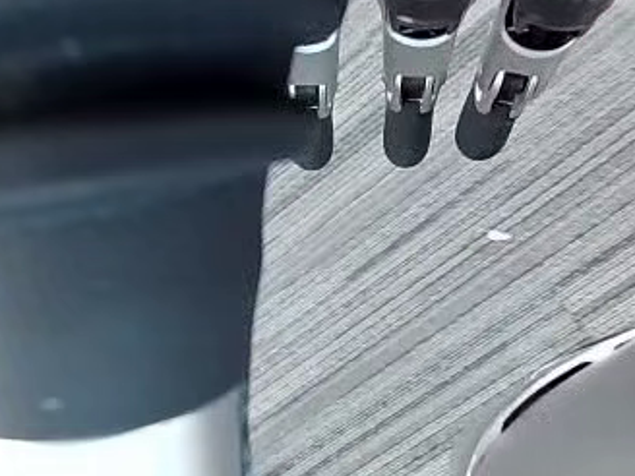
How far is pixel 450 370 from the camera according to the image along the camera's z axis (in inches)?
23.54

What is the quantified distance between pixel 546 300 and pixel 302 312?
0.865ft

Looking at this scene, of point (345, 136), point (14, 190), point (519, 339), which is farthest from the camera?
point (345, 136)

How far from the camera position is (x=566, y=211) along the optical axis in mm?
587

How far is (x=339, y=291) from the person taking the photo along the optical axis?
658 millimetres

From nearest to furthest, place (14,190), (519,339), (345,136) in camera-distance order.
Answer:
(14,190) < (519,339) < (345,136)

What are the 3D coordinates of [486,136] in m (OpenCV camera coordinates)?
(0.060, -0.036, 0.213)

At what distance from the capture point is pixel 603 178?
0.58 metres

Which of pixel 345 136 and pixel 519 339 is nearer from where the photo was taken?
pixel 519 339

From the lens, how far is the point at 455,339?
0.60m

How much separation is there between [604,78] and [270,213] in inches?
15.13

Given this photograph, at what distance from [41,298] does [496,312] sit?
591mm

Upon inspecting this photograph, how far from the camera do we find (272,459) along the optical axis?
2.120 ft

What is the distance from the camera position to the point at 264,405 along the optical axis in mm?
664

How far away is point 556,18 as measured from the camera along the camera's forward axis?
107 mm

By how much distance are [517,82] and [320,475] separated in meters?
0.57

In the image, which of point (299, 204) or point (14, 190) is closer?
point (14, 190)

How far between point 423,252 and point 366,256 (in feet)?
0.21

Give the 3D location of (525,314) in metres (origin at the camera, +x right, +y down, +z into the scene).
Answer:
(0.209, 0.078, 0.584)

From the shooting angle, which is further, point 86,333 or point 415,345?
point 415,345

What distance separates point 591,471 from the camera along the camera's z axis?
97 millimetres

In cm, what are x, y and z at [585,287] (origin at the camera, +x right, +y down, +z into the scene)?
(26.2, 4.9, 56.9)

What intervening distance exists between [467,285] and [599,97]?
225 millimetres
